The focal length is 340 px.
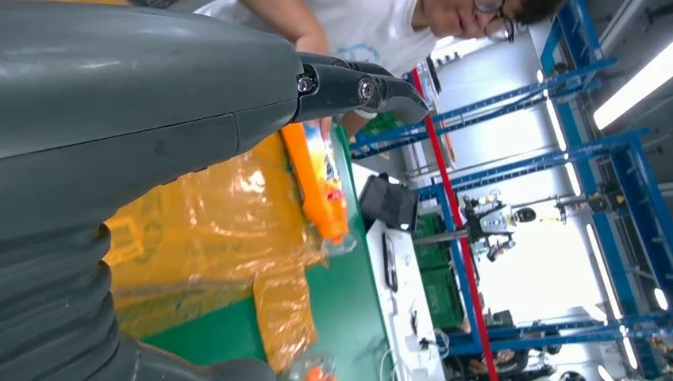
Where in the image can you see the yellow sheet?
(198, 239)

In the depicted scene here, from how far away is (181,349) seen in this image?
1.032 feet
